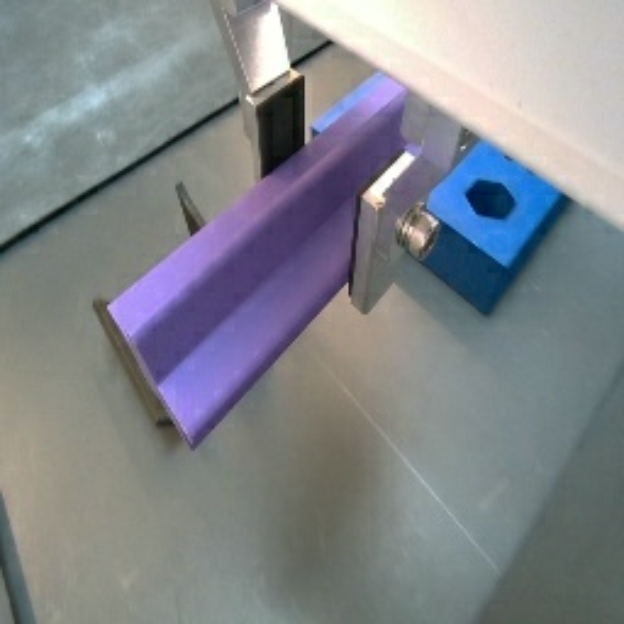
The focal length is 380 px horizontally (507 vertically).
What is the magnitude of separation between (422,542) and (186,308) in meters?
0.22

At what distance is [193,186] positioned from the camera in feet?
1.49

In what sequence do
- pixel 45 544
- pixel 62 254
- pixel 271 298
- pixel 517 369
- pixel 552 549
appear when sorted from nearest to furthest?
pixel 271 298 < pixel 552 549 < pixel 45 544 < pixel 517 369 < pixel 62 254

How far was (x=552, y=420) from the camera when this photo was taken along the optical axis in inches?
11.46

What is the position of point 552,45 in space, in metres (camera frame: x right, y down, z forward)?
(0.034, -0.028, 0.052)

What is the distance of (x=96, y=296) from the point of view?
38.2 centimetres

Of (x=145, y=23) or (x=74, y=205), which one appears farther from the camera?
(x=145, y=23)

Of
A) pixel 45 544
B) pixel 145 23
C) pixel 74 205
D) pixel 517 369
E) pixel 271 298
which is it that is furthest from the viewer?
pixel 145 23

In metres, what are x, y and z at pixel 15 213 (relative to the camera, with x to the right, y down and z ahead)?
(-0.325, -0.083, 0.423)

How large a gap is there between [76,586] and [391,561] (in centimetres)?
21.5

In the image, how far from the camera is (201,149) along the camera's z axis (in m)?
0.49

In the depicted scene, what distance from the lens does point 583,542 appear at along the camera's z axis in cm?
22.3

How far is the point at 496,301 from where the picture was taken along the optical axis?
331 millimetres

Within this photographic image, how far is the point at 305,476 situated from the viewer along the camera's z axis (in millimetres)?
284

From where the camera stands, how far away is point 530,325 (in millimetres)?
333

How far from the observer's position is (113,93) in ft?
1.53

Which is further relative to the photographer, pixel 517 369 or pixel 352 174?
pixel 517 369

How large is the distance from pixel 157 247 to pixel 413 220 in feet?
1.18

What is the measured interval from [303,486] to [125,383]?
171 mm

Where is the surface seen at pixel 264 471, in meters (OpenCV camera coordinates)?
(-0.031, 0.091, 0.288)

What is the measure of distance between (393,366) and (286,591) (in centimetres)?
15.4

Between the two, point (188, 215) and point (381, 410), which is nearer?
point (381, 410)

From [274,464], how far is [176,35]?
0.44 metres
